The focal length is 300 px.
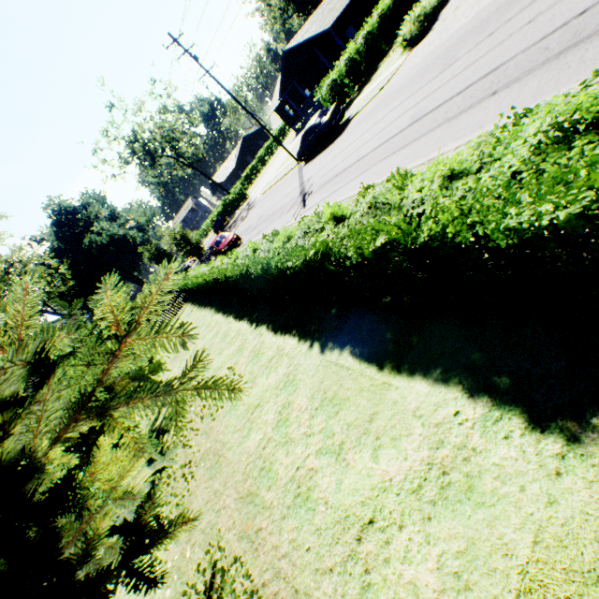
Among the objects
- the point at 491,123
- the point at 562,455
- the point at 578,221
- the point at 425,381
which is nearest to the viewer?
the point at 578,221

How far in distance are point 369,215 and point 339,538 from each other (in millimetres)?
4151

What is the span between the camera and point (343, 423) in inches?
184

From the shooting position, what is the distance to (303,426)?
5.37 meters

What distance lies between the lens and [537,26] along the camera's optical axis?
7203 millimetres

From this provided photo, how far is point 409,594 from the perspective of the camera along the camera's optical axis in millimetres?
2820

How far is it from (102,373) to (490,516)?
362cm

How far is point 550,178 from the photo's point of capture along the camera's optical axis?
217cm

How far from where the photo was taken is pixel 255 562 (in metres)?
4.43

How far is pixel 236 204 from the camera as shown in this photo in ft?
166

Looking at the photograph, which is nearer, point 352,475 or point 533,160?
point 533,160

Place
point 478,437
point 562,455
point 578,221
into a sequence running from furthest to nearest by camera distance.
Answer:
point 478,437 > point 562,455 > point 578,221

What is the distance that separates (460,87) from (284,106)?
137ft

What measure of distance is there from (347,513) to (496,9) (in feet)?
49.4

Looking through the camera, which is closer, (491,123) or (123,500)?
(123,500)

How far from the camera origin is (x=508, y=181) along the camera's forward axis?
2361 millimetres

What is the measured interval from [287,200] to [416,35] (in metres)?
11.2

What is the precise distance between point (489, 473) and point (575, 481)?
64cm

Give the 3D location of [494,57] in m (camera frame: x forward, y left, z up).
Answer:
(8.04, -5.24, 6.49)

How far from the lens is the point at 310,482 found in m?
4.51

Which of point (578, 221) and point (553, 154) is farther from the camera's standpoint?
point (553, 154)

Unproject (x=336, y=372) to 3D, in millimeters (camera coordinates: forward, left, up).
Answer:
(5527, -682, -1356)

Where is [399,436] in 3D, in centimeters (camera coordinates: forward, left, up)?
(383, -127, -175)
